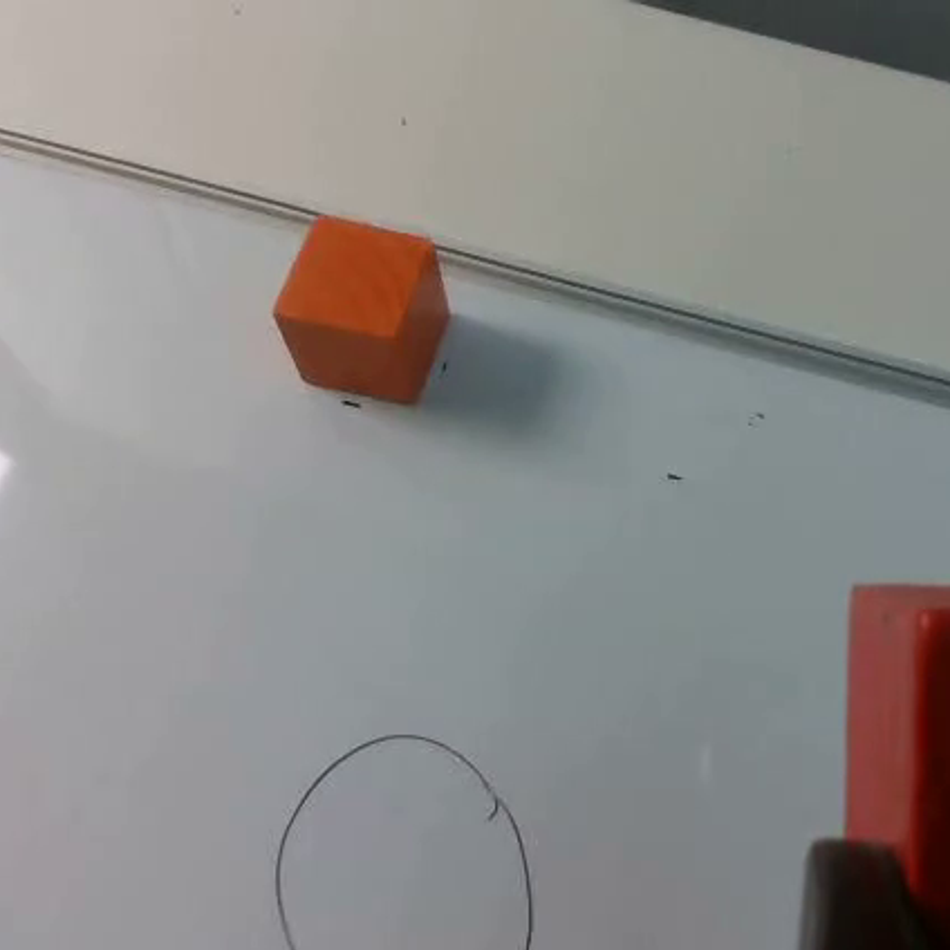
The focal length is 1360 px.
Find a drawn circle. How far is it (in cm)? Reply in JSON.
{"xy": [397, 796], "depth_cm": 50.6}
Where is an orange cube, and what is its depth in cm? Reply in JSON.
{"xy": [361, 312], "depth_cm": 52.9}
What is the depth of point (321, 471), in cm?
56.2
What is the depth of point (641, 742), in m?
0.514
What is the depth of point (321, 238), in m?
0.544
